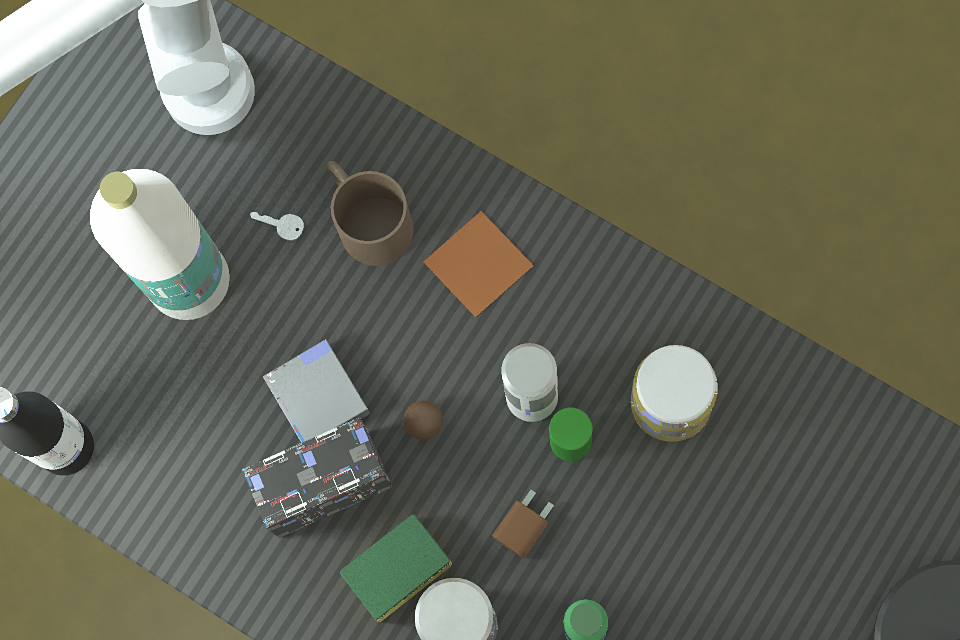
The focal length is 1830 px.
The ball at (x=423, y=420) is at a depth of 1.83 meters.
Between the spot at pixel (x=902, y=312) and the ball at (x=423, y=420), the distance is 1.22 meters.
Between the spot at pixel (x=623, y=564) and the spot at pixel (x=882, y=248), the nearer to the camera turns out to be the spot at pixel (x=623, y=564).
Relative to the camera, the box at (x=317, y=478) sits at a depth of 1.78 meters.
